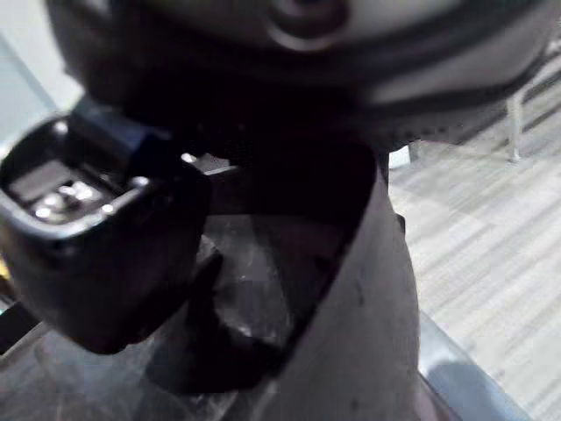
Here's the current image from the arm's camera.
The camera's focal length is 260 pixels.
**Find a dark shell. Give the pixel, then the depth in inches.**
(254,289), 4.1 in

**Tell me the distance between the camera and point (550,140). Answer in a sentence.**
The picture puts point (550,140) at a depth of 42.2 in.

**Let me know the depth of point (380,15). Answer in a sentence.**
Measured from the camera, point (380,15) is 2.1 in away.

